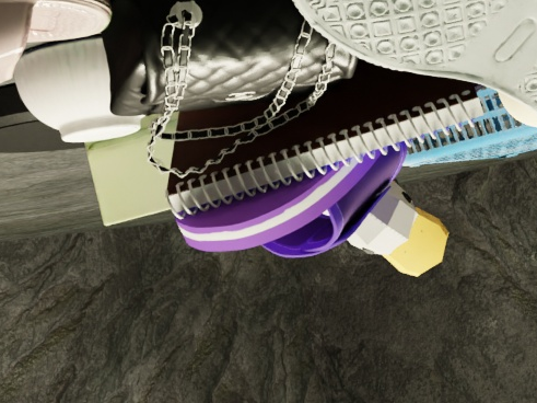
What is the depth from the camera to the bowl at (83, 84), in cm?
75.5
